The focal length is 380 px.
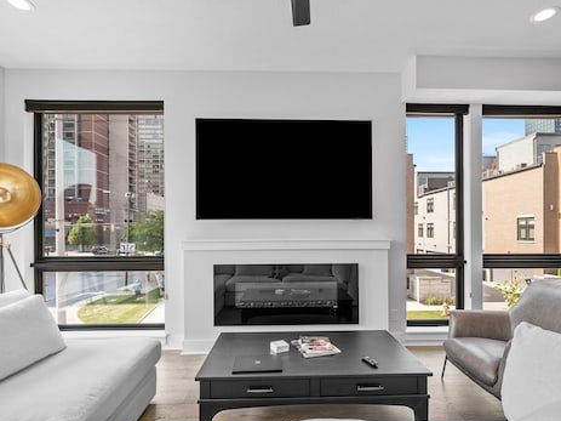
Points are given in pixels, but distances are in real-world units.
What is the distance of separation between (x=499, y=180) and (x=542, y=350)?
313cm

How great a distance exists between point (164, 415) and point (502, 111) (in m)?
4.02

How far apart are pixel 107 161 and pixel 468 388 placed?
3787mm

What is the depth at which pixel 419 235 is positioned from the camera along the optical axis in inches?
155

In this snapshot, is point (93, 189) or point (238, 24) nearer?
point (238, 24)

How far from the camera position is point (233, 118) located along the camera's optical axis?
3.77m

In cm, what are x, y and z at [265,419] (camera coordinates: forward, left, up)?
(222, 8, -124)

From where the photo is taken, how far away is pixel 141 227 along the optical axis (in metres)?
3.91

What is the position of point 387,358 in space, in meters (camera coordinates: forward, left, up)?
(2.14, -0.61, -0.85)

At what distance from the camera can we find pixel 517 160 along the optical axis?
12.9 ft

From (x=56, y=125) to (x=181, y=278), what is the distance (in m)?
1.99

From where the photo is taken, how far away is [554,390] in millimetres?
1096

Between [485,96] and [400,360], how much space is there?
2.73 meters

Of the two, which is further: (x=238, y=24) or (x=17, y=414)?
(x=238, y=24)

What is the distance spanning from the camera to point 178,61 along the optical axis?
3.59 m

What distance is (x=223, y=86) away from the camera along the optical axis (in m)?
3.79

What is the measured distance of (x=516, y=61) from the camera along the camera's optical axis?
135 inches

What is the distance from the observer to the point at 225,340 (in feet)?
8.39

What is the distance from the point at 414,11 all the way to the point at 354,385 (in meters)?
2.49

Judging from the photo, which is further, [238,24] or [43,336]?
[238,24]

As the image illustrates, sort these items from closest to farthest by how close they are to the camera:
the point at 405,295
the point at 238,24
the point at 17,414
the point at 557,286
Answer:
the point at 17,414
the point at 557,286
the point at 238,24
the point at 405,295

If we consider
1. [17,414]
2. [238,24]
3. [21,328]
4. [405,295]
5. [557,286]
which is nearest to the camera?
[17,414]

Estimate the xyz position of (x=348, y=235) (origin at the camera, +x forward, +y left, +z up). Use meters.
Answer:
(3.74, -0.67, -0.25)
